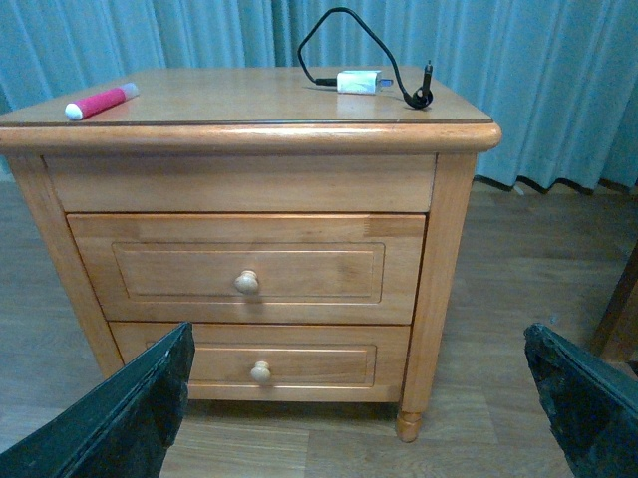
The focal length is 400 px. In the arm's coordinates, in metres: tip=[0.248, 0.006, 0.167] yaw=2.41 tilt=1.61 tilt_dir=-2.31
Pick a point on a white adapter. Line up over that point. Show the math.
White adapter: pixel (359, 81)
Going straight down, the gripper lands: below the image
Offset right in the image ~ 0.038 m
Offset up in the image ~ 0.407 m
Image right, in the arm's axes = (cos(yaw), sin(yaw)) = (cos(2.41), sin(2.41)) = (-0.744, 0.668)
Image up, in the arm's axes = (-sin(yaw), cos(yaw)) = (-0.668, -0.744)
Move = offset right * image right + offset up * image up = 0.038 * (-0.744, 0.668) + 0.407 * (-0.668, -0.744) = (-0.300, -0.277) m
New position = tip + move = (0.248, 0.006) + (-0.300, -0.277) = (-0.052, -0.271) m
Distance to move = sqrt((-0.300)**2 + (-0.277)**2) = 0.408 m
Lined up already (within 0.02 m)? 0.408 >= 0.02, so no
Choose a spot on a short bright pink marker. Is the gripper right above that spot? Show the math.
Short bright pink marker: pixel (100, 103)
Going straight down, the gripper lands: below the image
Offset right in the image ~ -0.227 m
Offset up in the image ~ 0.335 m
Image right, in the arm's axes = (cos(yaw), sin(yaw)) = (cos(2.41), sin(2.41)) = (-0.744, 0.668)
Image up, in the arm's axes = (-sin(yaw), cos(yaw)) = (-0.668, -0.744)
Move = offset right * image right + offset up * image up = -0.227 * (-0.744, 0.668) + 0.335 * (-0.668, -0.744) = (-0.055, -0.401) m
New position = tip + move = (0.248, 0.006) + (-0.055, -0.401) = (0.193, -0.395) m
Distance to move = sqrt((-0.055)**2 + (-0.401)**2) = 0.405 m
Lined up (within 0.02 m)? 0.405 >= 0.02, so no
